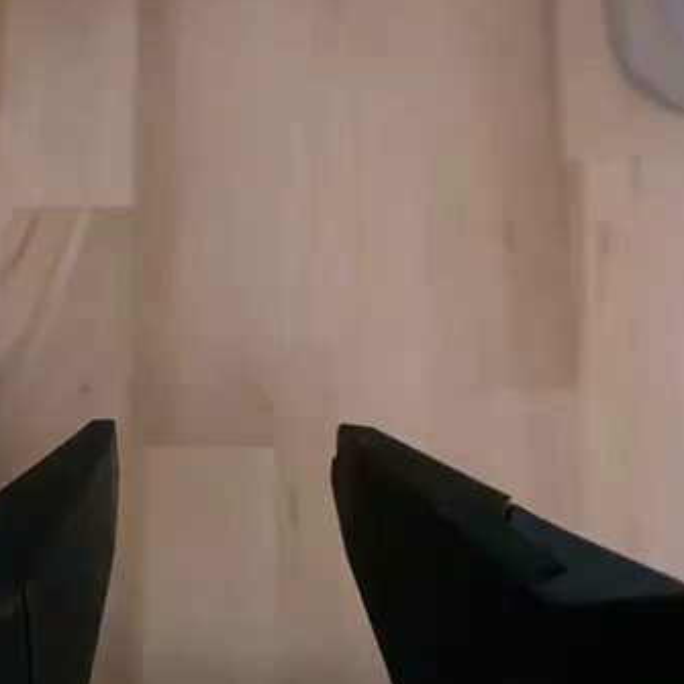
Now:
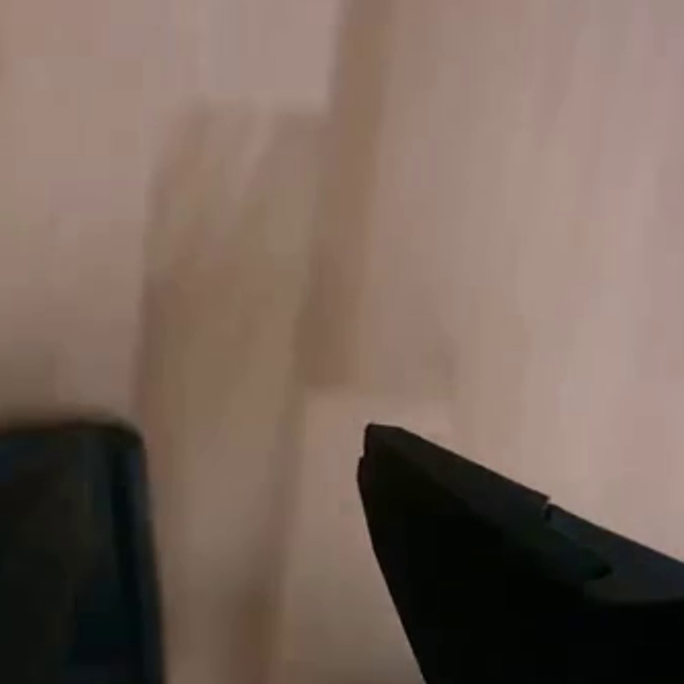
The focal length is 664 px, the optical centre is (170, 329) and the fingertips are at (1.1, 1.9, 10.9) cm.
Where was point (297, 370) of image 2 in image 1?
[133, 428]
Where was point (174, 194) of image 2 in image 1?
[13, 287]
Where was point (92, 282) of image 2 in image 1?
out of view
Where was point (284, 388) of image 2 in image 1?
[123, 445]
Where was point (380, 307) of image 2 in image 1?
[199, 363]
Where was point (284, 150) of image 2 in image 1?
[101, 237]
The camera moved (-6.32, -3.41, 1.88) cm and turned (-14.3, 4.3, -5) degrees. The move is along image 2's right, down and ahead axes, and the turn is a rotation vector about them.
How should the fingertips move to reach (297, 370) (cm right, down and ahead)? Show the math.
Match in image 1: (133, 428)
Lens distortion: small
Corrected for the turn = (133, 428) rotated by (14.3, -4.3, 5) degrees = (82, 256)
Disparity in x = 82 - 297 = -215 px
Pixels from centre = 82 - 170 = -88 px
Depth = (focal length * move right - pixels from centre * move ahead) / disparity = (664 * (-6.32) - (-88) * 1.88) / (-215) = (-4196.48 - (-165.44)) / (-215) = -4031.04 / (-215) = 18.7 cm
Right of the camera = (x - centre x) * depth / focal length = (297 - 170) * 18.7 / 664 = 3.6 cm
Down from the camera = (y - centre y) * depth / focal length = (370 - 329) * 18.7 / 664 = 1.2 cm
Offset = (right, down, depth) - fingertips = (3.6, 1.2, 18.7) - (1.1, 1.9, 10.9) = (2.5, -0.7, 7.8) cm
Between the fingers? no
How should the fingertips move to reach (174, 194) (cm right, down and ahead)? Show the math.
Match in image 1: (13, 287)
Lens distortion: small
Corrected for the turn = (13, 287) rotated by (14.3, -4.3, 5) degrees = (-38, 94)
Disparity in x = -38 - 174 = -212 px
Pixels from centre = -38 - 170 = -208 px
Depth = (focal length * move right - pixels from centre * move ahead) / disparity = (664 * (-6.32) - (-208) * 1.88) / (-212) = (-4196.48 - (-391.04)) / (-212) = -3805.44 / (-212) = 18.0 cm
Right of the camera = (x - centre x) * depth / focal length = (174 - 170) * 18.0 / 664 = 0.1 cm
Down from the camera = (y - centre y) * depth / focal length = (194 - 329) * 18.0 / 664 = -3.7 cm
Offset = (right, down, depth) - fingertips = (0.1, -3.7, 18.0) - (1.1, 1.9, 10.9) = (-1.0, -5.6, 7.1) cm
Between the fingers? no
